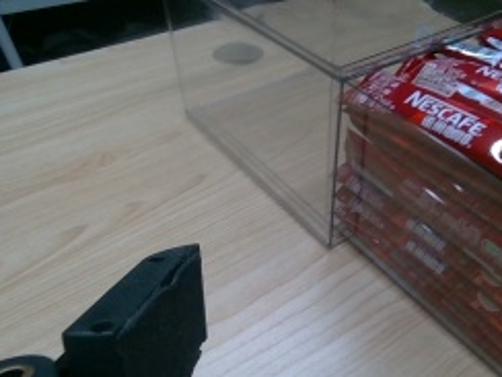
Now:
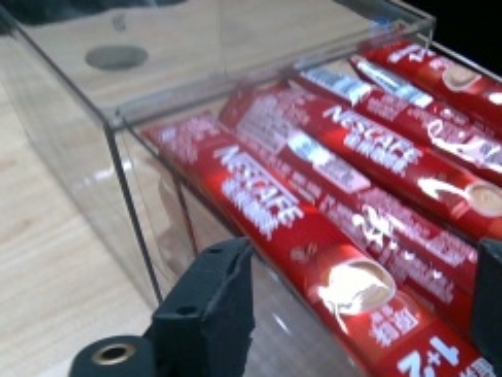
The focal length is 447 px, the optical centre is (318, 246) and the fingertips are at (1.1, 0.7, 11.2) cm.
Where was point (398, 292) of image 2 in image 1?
out of view
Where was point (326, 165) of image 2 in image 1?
[489, 103]
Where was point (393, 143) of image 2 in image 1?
out of view
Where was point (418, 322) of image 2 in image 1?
out of view
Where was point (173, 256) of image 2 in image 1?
[344, 187]
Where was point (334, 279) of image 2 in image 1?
out of view
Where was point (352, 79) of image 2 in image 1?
[488, 49]
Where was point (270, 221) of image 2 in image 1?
[465, 136]
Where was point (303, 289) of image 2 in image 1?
[501, 174]
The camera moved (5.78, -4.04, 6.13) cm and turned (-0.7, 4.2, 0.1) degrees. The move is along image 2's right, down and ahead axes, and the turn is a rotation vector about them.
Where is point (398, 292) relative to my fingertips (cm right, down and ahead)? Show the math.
In image 1: out of view, so can't triangulate
Depth by eye ~ 10.0 cm
Right of the camera = (x - centre x) * depth / focal length = (398 - 318) * 10.0 / 447 = 1.8 cm
Down from the camera = (y - centre y) * depth / focal length = (292 - 246) * 10.0 / 447 = 1.0 cm
Offset = (right, down, depth) - fingertips = (1.8, 1.0, 10.0) - (1.1, 0.7, 11.2) = (0.7, 0.3, -1.2) cm
Between the fingers? yes
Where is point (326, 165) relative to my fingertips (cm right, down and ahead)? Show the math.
In image 1: (489, 103)
Lens distortion: small
Without the rotation = (489, 103) rotated by (0.7, -4.2, -0.1) degrees = (453, 100)
Disparity in x = 453 - 326 = 127 px
Pixels from centre = 453 - 318 = 135 px
Depth = (focal length * move right - pixels from centre * move ahead) / disparity = (447 * 5.78 - 135 * 6.13) / 127 = (2583.66 - 827.55) / 127 = 1756.11 / 127 = 13.8 cm
Right of the camera = (x - centre x) * depth / focal length = (326 - 318) * 13.8 / 447 = 0.2 cm
Down from the camera = (y - centre y) * depth / focal length = (165 - 246) * 13.8 / 447 = -2.5 cm
Offset = (right, down, depth) - fingertips = (0.2, -2.5, 13.8) - (1.1, 0.7, 11.2) = (-0.9, -3.2, 2.6) cm
Between the fingers? no
